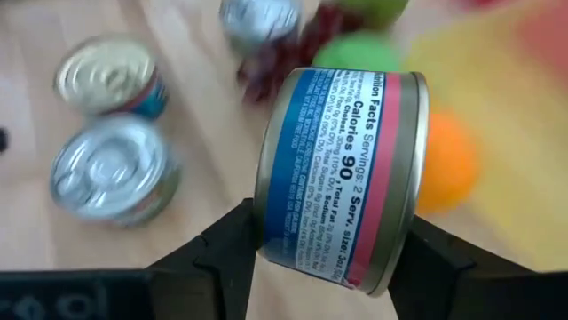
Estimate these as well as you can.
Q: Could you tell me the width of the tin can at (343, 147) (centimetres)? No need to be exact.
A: Around 4 centimetres
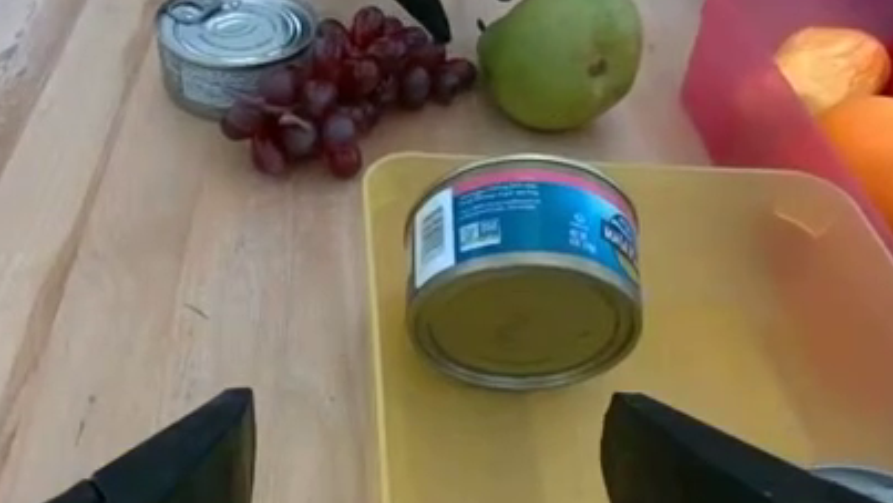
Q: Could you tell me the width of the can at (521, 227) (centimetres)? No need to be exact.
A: Around 7 centimetres
